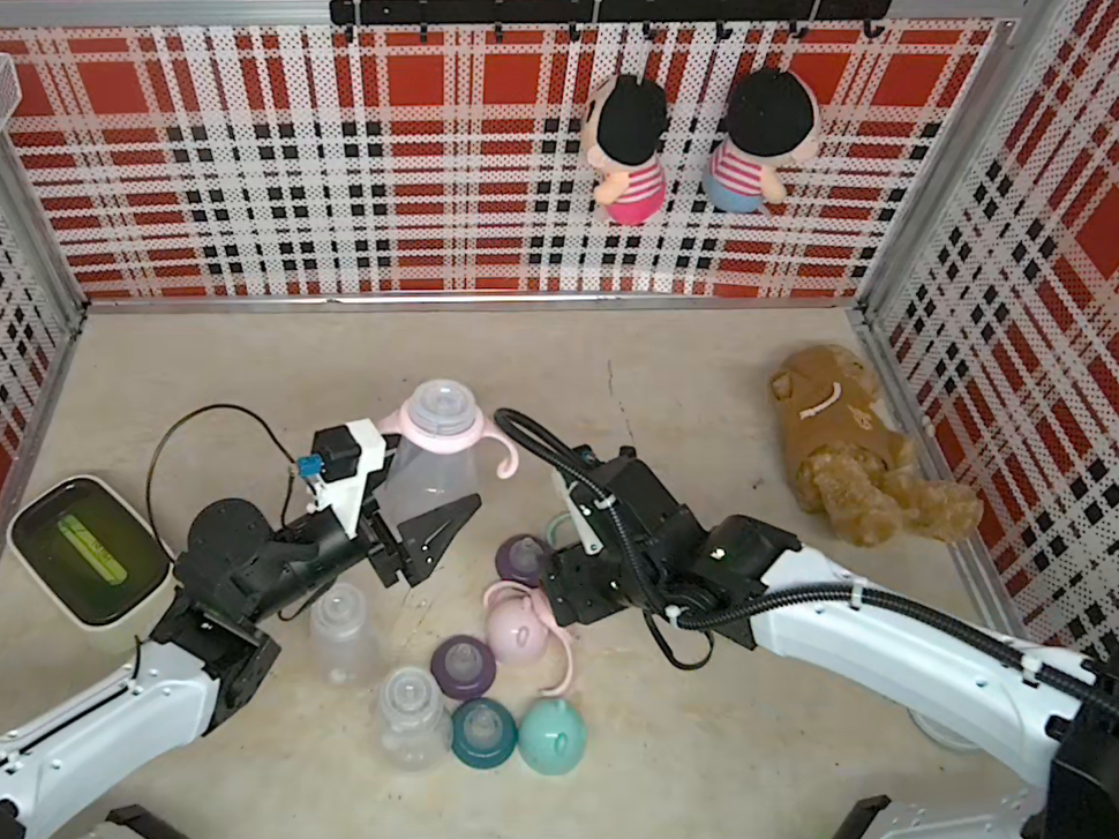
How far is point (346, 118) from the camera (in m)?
1.058
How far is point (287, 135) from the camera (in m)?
1.076
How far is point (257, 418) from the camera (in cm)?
60.5
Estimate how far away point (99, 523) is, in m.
0.941
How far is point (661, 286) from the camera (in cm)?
127.9
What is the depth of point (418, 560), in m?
0.663
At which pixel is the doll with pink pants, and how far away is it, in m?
(624, 132), 0.965 m
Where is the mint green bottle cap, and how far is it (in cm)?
(553, 736), 80.7 cm
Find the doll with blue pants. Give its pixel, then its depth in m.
(772, 115), 0.937 m
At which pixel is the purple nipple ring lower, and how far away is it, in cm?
(464, 665), 87.5 cm
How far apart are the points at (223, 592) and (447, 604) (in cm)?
40.2
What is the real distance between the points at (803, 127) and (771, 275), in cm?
35.8
